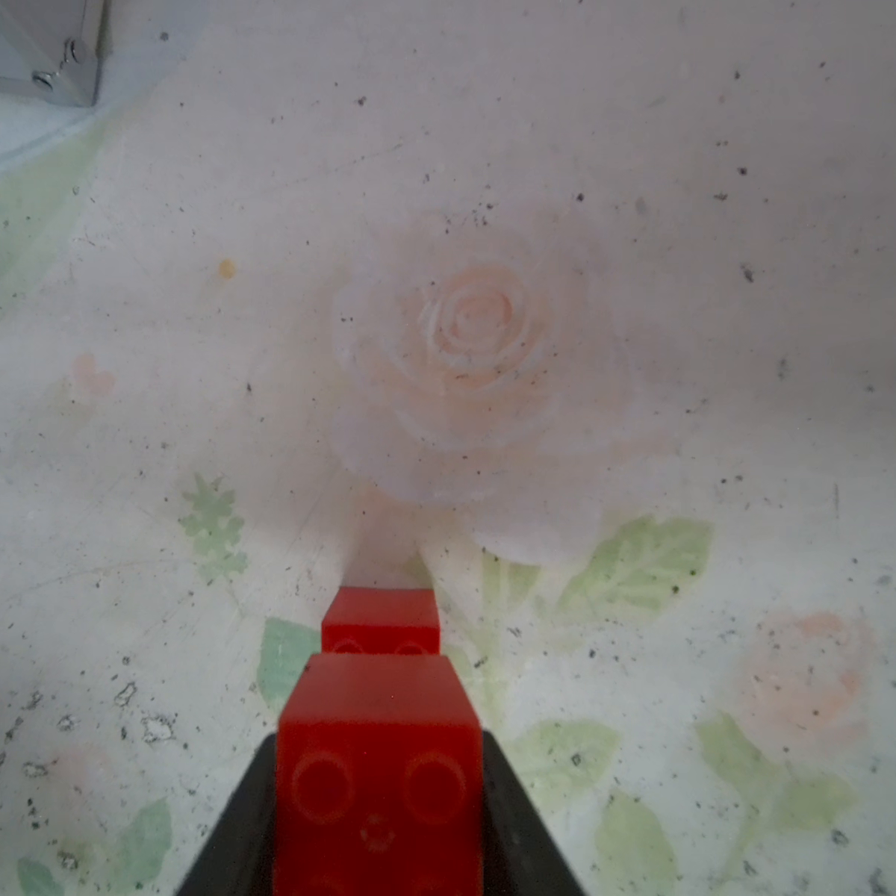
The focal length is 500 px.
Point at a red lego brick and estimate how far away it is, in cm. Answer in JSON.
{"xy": [379, 732], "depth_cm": 7.7}
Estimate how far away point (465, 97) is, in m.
0.169
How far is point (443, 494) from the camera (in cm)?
17.0
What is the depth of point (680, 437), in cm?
16.5
